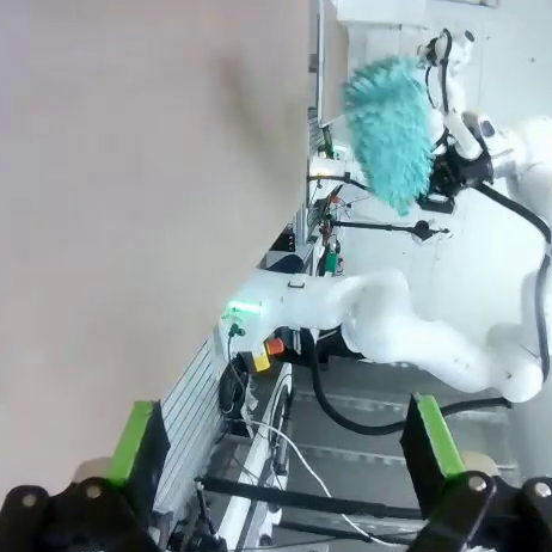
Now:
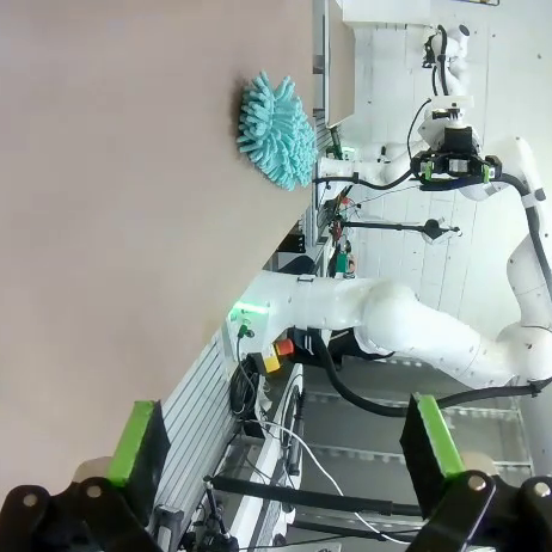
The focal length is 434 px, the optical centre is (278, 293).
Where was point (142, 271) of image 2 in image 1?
[139, 269]
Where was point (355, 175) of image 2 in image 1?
[346, 174]
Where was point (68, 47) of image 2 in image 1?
[71, 32]
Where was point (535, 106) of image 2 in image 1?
[529, 111]
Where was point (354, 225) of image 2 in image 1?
[343, 224]
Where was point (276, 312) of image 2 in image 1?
[268, 311]
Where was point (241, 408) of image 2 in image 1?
[230, 407]
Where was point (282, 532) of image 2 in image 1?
[268, 532]
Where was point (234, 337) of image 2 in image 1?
[225, 335]
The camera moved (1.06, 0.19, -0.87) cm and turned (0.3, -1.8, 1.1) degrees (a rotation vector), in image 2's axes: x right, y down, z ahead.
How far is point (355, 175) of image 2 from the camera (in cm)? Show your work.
Match in image 1: (346, 174)
Lens distortion: small
With the camera's turn undone = (346, 174) rotated by (-0.3, 1.8, -1.1) degrees = (358, 174)
Disparity in x = 358 - 355 = 3 px, too small to triangulate
Depth by eye: about 183.0 cm
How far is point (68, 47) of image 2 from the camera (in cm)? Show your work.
Match in image 1: (71, 32)
Lens distortion: too large to triangulate
Depth by eye: about 21.1 cm
